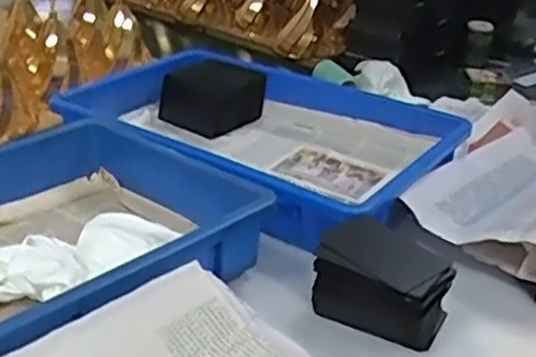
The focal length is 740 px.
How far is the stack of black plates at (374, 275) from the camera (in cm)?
54.7
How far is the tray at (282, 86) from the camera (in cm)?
76.4
